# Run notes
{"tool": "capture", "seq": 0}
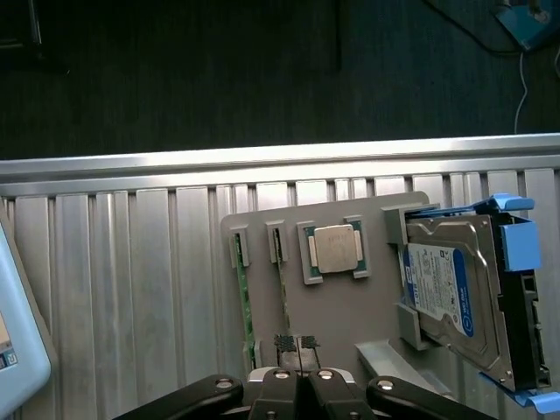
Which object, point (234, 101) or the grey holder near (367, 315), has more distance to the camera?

point (234, 101)

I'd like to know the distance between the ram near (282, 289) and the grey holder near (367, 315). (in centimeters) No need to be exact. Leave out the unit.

9

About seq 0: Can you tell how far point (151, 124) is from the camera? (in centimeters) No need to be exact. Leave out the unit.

119

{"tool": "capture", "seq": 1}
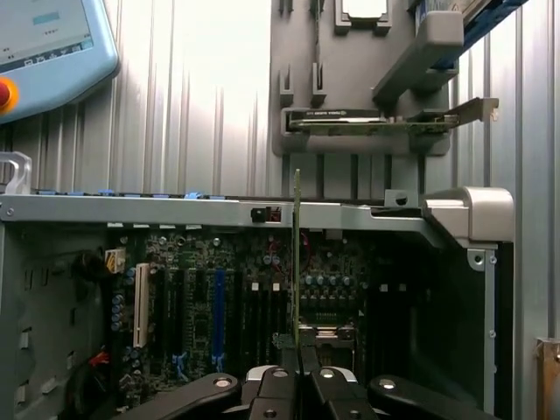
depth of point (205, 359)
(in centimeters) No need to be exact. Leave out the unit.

37

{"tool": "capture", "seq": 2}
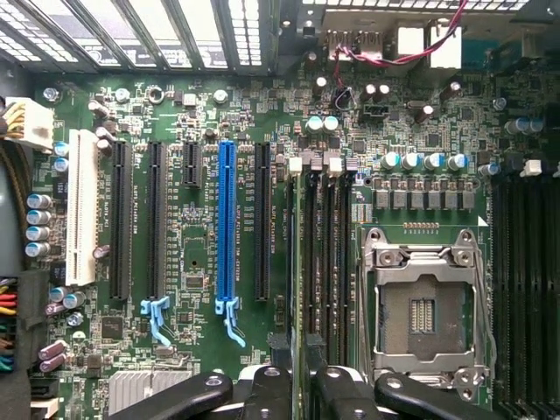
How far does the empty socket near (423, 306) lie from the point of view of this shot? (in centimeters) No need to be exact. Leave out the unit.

21

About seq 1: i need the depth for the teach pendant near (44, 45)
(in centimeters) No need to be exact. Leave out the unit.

36

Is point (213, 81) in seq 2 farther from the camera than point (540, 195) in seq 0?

no

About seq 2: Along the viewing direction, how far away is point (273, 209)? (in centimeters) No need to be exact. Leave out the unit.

21

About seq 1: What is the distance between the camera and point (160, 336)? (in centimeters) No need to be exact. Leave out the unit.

37

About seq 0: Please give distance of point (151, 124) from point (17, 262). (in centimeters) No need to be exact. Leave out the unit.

97

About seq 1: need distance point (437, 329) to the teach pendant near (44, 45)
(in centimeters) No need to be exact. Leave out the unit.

49

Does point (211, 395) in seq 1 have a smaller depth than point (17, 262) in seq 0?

yes

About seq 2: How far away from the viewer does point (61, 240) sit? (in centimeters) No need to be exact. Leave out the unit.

20

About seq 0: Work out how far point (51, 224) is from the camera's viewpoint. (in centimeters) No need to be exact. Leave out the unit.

34

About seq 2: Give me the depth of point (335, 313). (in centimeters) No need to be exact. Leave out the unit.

20

